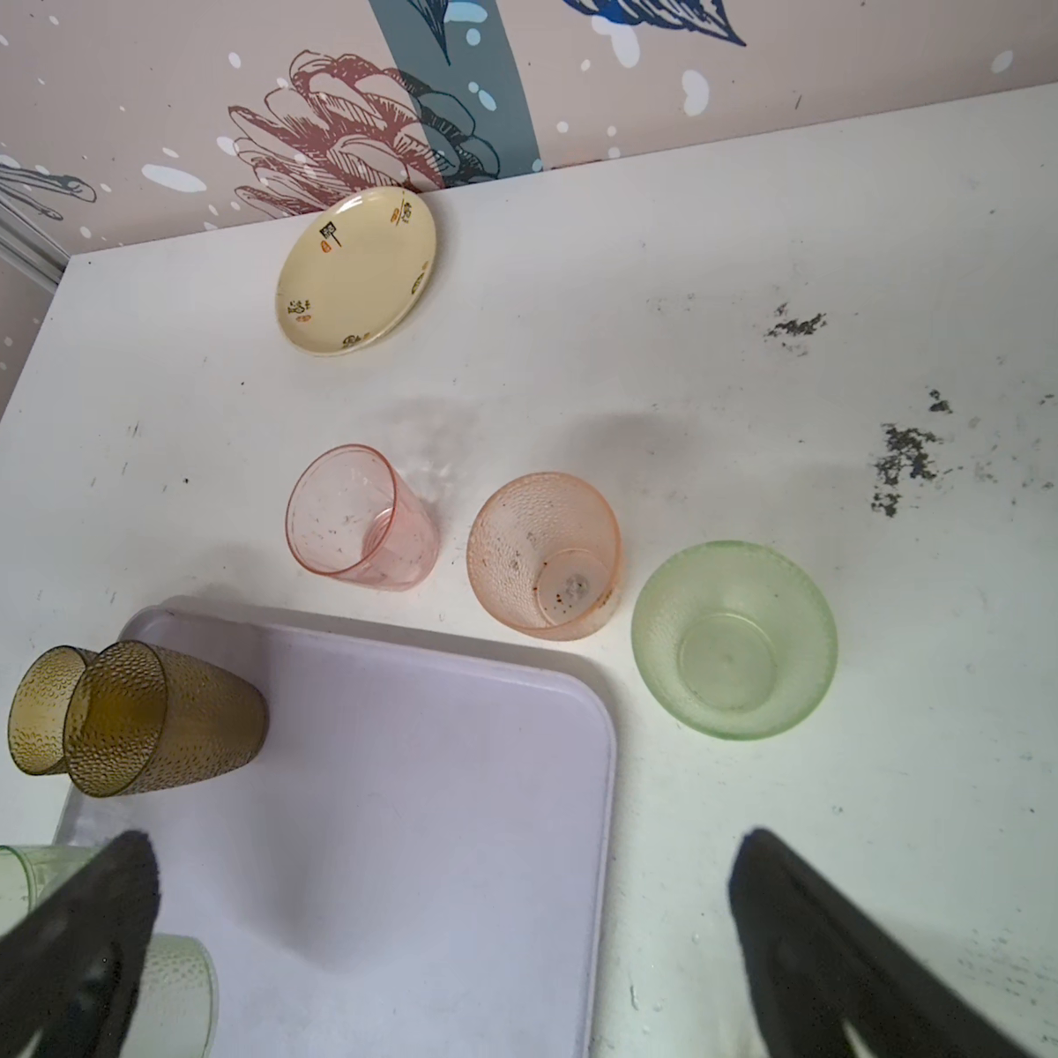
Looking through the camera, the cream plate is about 500mm away.
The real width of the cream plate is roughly 150mm.
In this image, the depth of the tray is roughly 337mm.
